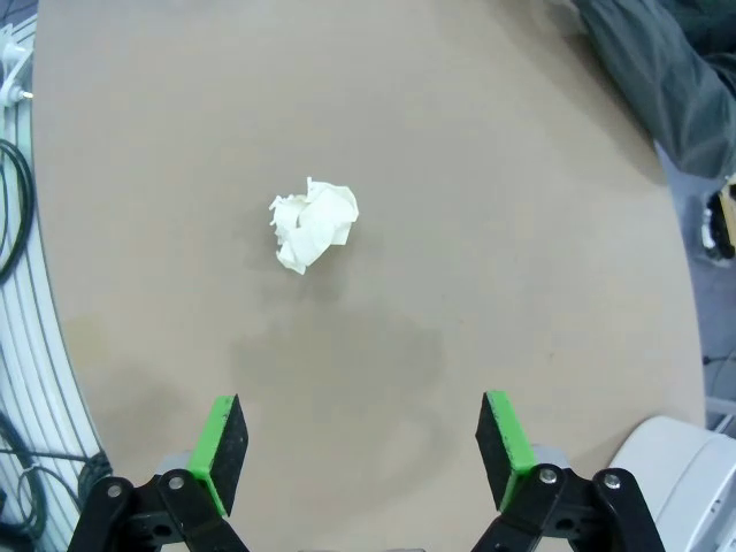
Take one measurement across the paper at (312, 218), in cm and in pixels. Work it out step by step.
Physical size ≈ 6.5 cm
Edges: (279, 243), (350, 191)
Size in pixels = √((350 - 279)² + (243 - 191)²) = 88 px
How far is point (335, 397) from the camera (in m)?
0.31
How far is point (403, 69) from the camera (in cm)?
31.7
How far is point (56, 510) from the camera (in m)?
0.40
